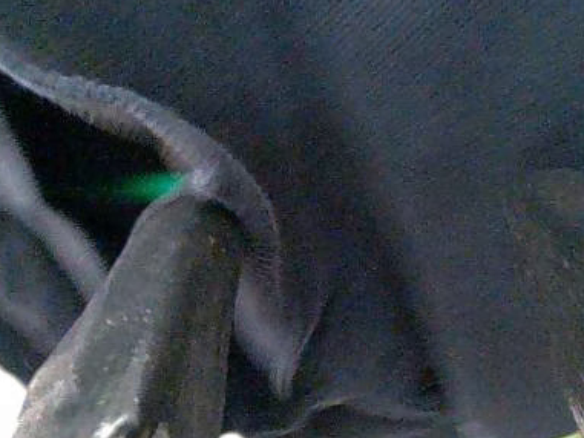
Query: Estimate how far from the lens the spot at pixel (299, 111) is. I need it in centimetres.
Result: Roughly 9.9 cm
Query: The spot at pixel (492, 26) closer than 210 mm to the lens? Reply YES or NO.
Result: YES
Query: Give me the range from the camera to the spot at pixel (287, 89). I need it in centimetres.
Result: Roughly 9.7 cm
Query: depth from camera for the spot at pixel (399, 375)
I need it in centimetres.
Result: Roughly 14.0 cm
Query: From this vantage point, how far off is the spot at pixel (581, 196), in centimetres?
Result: Roughly 7.9 cm
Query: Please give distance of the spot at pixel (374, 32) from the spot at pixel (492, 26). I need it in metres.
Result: Roughly 0.017 m
